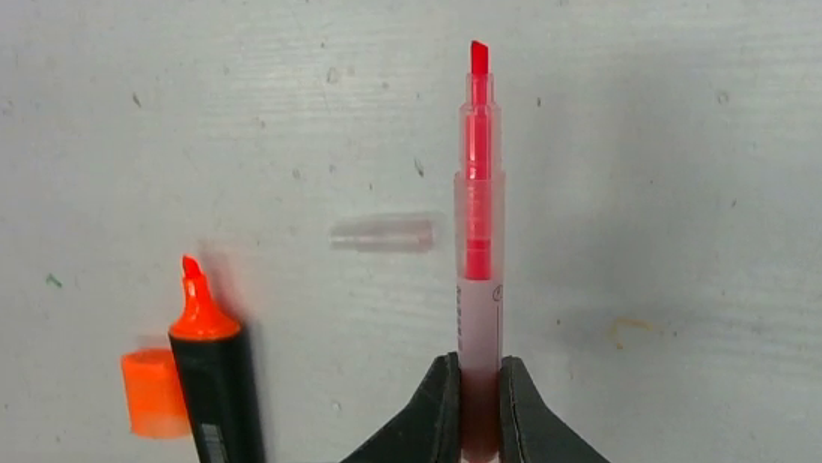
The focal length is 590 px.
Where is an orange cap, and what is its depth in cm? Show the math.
Location: (151, 382)
Endpoints: (146, 350), (162, 438)
Apparent span = sqrt((162 - 146)**2 + (438 - 350)**2) = 89 px
Physical span ~ 3.4 cm
Depth = focal length * physical span / apparent span = 590 * 3.4 / 89 = 22.5 cm
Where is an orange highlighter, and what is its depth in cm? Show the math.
Location: (208, 340)
Endpoints: (178, 372), (248, 354)
Apparent span = sqrt((248 - 178)**2 + (372 - 354)**2) = 72 px
Physical span ~ 2.5 cm
Depth = focal length * physical span / apparent span = 590 * 2.5 / 72 = 20.5 cm
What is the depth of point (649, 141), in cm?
16.6
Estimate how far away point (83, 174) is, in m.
0.216
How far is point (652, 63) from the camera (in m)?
0.160
